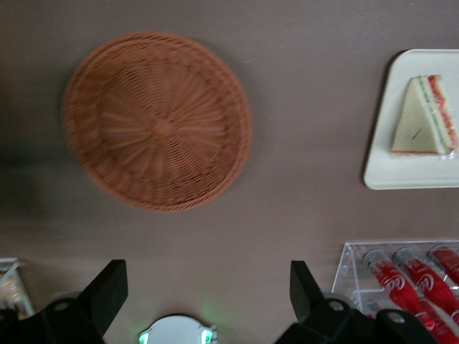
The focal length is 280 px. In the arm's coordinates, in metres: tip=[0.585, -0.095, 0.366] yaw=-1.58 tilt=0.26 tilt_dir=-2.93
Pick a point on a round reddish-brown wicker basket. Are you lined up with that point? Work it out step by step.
Round reddish-brown wicker basket: pixel (158, 122)
Going straight down, the gripper lands at: (211, 123)
Offset right in the picture ≈ -0.089 m
Offset up in the picture ≈ 0.004 m
Picture right, in the arm's axes = (cos(yaw), sin(yaw)) = (cos(-1.58), sin(-1.58)) = (-0.009, -1.000)
Picture up, in the arm's axes = (-sin(yaw), cos(yaw)) = (1.000, -0.009)
Move = offset right * picture right + offset up * picture up = -0.089 * (-0.009, -1.000) + 0.004 * (1.000, -0.009) = (0.005, 0.089) m
New position = tip + move = (0.585, -0.095) + (0.005, 0.089) = (0.590, -0.006) m
Distance to move = sqrt(0.005^2 + 0.089^2) = 0.089 m
Lined up (within 0.02 m)? 0.089 >= 0.02, so no
